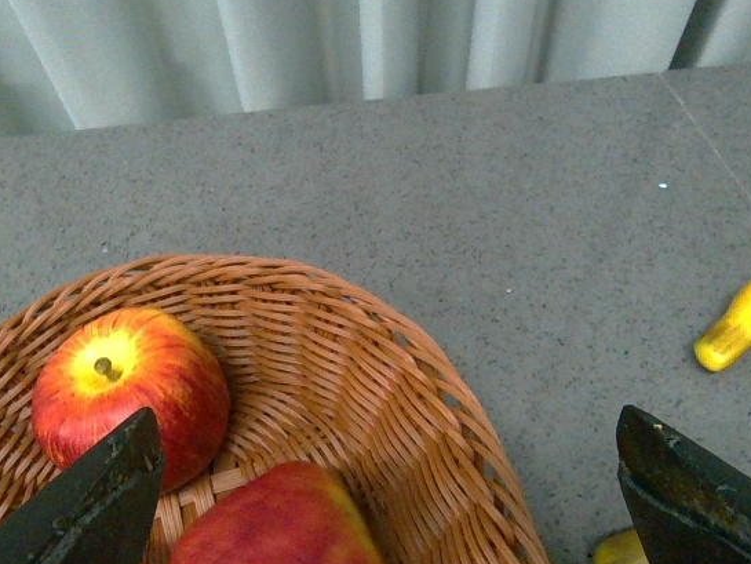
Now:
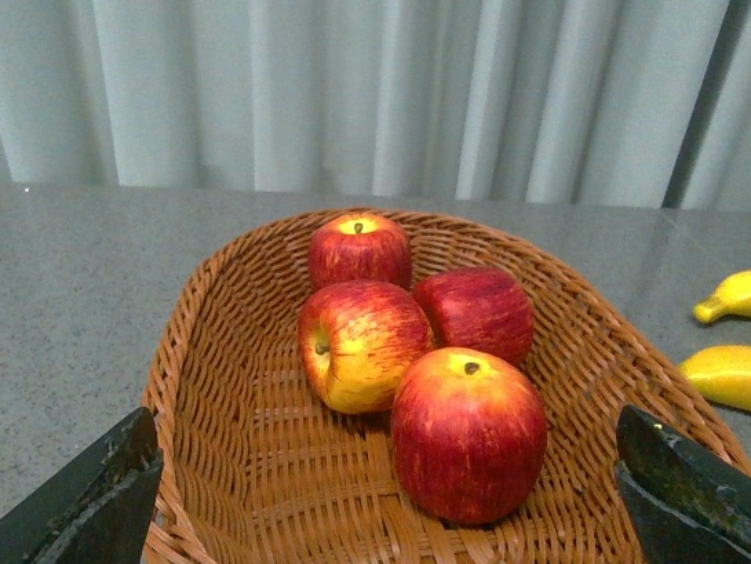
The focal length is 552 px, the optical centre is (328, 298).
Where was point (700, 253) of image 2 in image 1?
[718, 175]
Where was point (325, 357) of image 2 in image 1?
out of view
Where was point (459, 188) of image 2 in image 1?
[368, 83]
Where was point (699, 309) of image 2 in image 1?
[703, 348]
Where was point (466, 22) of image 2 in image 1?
out of view
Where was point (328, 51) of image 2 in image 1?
out of view
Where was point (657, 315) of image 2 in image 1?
[639, 347]
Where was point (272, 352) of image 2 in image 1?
out of view
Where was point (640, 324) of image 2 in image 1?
[609, 377]
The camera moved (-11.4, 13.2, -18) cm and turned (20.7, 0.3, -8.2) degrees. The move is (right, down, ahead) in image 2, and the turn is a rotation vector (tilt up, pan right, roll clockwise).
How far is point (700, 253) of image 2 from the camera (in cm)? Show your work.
Same point in image 1: (718, 175)
Lens distortion: small
With the camera's turn undone = (718, 175) rotated by (-20.7, -0.3, 8.2) degrees = (714, 433)
Shift in y = 433 - 253 = 180 px
Pixels from centre = 433 - 298 = 135 px
Depth = (focal length * move down - pixels from centre * move ahead) / shift = (552 * 13.2 - 135 * (-18)) / 180 = (7286.4 - (-2430)) / 180 = 9716.4 / 180 = 54.0 cm
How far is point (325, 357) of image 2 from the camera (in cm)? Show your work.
Same point in image 1: out of view, so can't triangulate
Depth ~ 28.4 cm
